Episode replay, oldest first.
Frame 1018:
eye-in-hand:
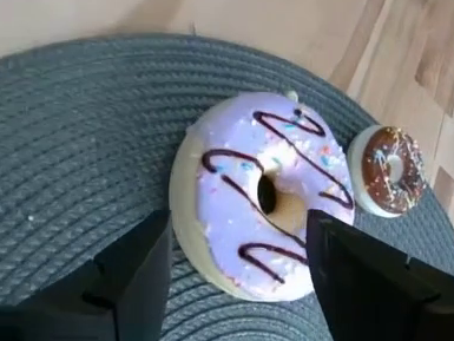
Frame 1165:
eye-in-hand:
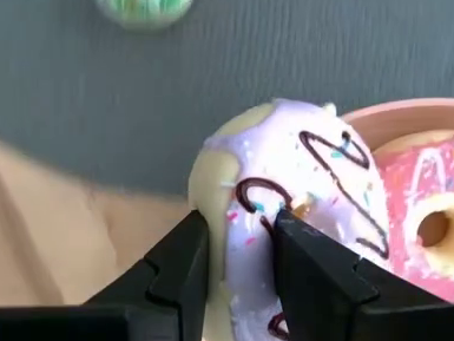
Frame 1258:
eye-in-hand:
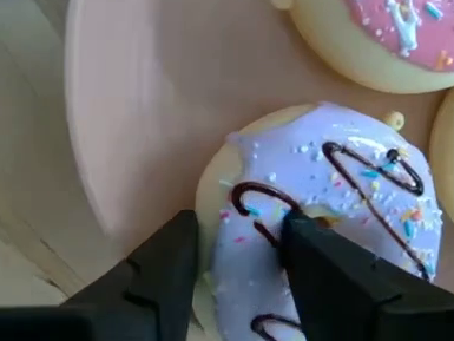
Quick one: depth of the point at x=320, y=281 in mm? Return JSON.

{"estimate_mm": 81}

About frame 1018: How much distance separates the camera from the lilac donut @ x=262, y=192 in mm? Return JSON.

{"estimate_mm": 150}

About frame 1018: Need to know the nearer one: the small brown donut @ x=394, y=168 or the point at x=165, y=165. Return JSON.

{"estimate": "point at x=165, y=165"}

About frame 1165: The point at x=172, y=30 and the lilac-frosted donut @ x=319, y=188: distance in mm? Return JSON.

{"estimate_mm": 114}

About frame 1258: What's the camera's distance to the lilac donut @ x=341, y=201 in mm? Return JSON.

{"estimate_mm": 100}

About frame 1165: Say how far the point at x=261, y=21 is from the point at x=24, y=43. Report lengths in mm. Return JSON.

{"estimate_mm": 114}

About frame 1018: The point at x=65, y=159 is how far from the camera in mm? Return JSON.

{"estimate_mm": 133}

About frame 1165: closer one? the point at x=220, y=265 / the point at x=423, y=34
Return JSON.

{"estimate": "point at x=220, y=265"}

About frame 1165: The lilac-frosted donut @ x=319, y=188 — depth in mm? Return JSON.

{"estimate_mm": 103}

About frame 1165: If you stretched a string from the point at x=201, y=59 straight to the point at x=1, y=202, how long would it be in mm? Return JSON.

{"estimate_mm": 127}

